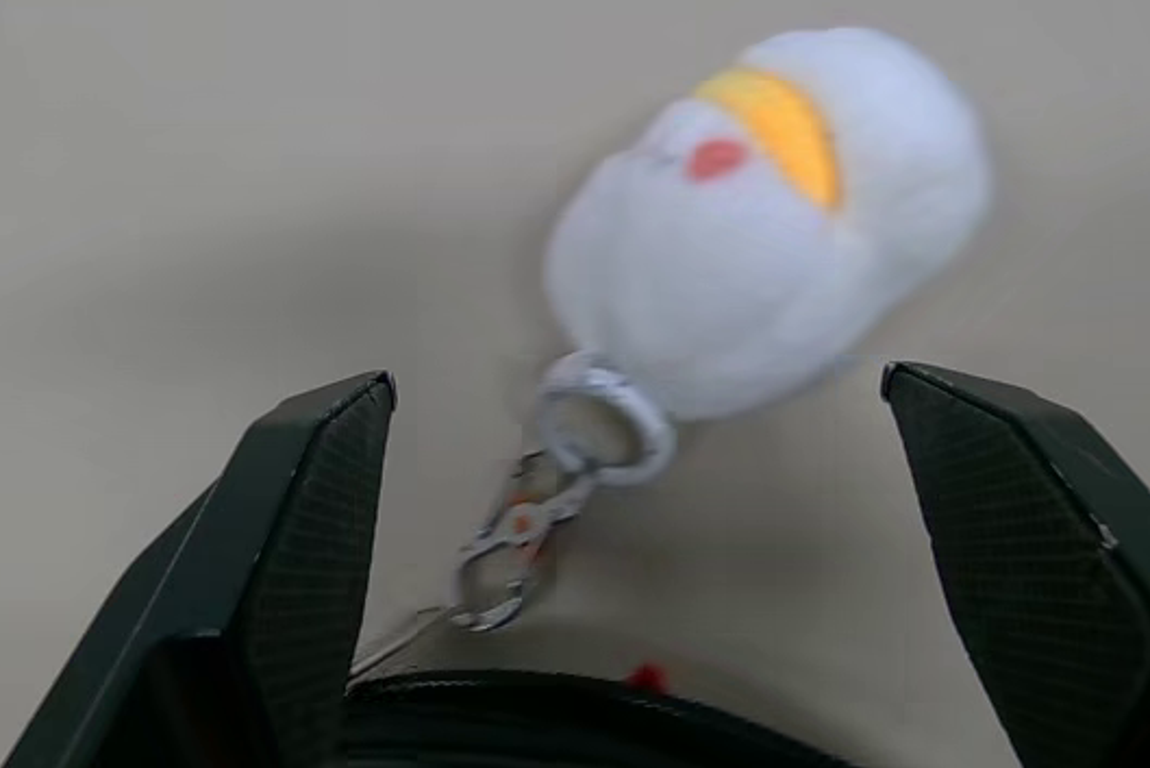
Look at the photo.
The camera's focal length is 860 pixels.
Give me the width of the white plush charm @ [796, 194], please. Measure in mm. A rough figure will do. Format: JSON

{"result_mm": 45}

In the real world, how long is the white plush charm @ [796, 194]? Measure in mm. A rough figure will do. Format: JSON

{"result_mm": 69}

